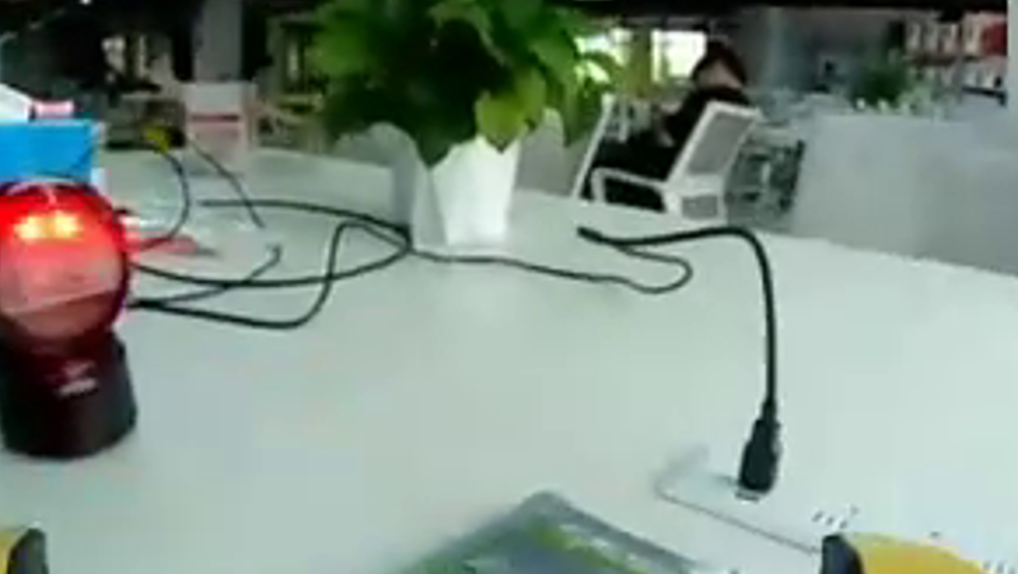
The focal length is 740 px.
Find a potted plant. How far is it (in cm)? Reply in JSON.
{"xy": [456, 54], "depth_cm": 73.7}
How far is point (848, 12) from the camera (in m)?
4.84
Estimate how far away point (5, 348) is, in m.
0.32
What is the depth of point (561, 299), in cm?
61.7
